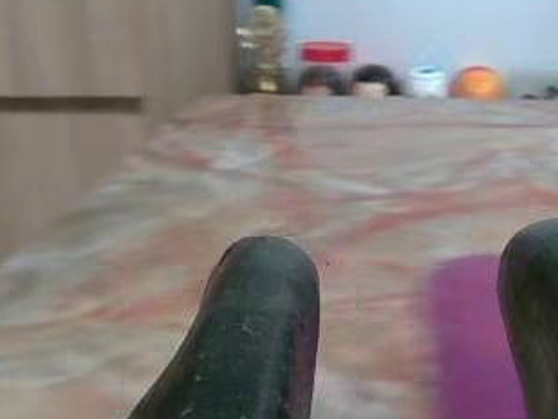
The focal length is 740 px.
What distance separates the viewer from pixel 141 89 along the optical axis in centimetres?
101.9

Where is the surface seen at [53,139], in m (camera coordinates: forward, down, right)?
(1.074, -0.095, -0.313)

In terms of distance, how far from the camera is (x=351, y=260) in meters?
0.486

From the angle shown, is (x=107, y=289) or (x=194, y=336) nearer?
(x=194, y=336)

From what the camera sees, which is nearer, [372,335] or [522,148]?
[372,335]

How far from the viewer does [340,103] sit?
930 mm

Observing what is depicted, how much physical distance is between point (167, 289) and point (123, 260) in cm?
5.9

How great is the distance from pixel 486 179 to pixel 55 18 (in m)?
0.624

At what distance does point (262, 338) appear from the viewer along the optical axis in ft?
0.242

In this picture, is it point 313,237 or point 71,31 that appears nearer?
point 313,237

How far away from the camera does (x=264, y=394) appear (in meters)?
0.066

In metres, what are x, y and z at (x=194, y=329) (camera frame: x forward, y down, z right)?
(0.082, 0.013, -0.009)

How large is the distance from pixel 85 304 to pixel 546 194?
371mm

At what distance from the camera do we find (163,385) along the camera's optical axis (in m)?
0.071

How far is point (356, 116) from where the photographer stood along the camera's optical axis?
0.881 metres

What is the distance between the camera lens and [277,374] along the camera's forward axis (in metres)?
0.069

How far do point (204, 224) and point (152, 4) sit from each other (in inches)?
22.41
